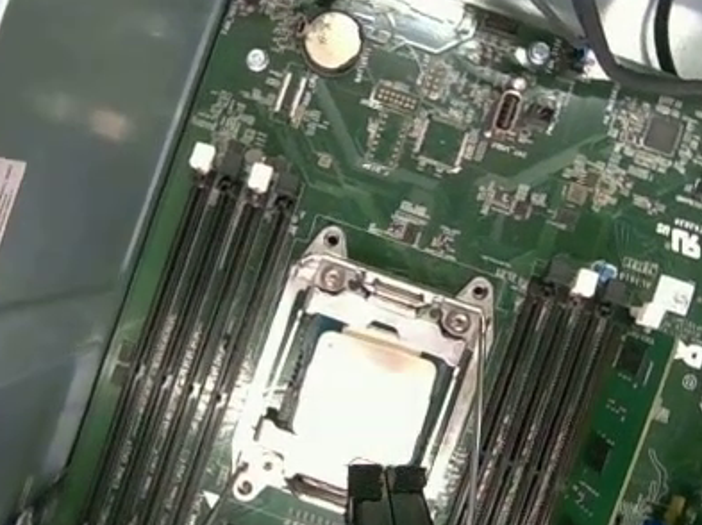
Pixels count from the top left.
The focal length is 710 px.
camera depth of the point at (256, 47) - 25.0 cm.
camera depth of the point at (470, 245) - 25.4 cm.
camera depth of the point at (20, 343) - 18.4 cm.
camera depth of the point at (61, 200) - 17.6 cm.
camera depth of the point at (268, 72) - 25.1 cm.
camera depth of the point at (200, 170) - 23.7 cm.
